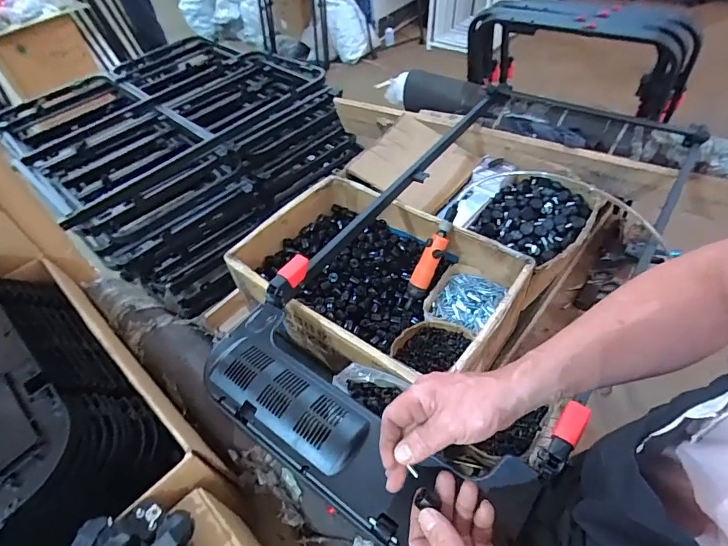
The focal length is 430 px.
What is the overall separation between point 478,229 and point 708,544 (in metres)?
0.791

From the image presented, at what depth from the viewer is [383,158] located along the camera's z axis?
1.148 m

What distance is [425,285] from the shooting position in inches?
36.08

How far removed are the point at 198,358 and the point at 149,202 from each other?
85.8 cm

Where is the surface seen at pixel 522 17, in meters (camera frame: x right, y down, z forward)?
(0.387, -0.624, 1.056)

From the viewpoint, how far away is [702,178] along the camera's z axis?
91.0 centimetres

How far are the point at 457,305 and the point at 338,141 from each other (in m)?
1.208

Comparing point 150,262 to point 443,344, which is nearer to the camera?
point 443,344

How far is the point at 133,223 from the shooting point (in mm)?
1350

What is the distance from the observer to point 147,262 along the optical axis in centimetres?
142.2

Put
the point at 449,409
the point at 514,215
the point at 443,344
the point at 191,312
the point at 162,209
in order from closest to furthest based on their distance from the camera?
the point at 449,409, the point at 443,344, the point at 514,215, the point at 162,209, the point at 191,312

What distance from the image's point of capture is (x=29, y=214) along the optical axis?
30.71 inches

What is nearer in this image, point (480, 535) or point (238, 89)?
point (480, 535)

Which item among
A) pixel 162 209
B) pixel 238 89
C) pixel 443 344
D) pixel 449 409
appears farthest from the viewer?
pixel 238 89

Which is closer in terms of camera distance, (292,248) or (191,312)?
(292,248)

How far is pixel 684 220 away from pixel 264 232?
3.058 ft

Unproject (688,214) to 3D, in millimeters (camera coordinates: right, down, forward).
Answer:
(719, -129, 957)

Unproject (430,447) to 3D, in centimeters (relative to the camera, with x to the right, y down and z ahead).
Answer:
(6.5, 17.0, 42.3)

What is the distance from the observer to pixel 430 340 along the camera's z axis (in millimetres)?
830

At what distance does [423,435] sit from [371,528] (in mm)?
148

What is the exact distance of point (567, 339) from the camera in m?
0.430

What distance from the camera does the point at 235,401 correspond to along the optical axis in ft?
1.966

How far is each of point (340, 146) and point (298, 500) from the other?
1566 millimetres
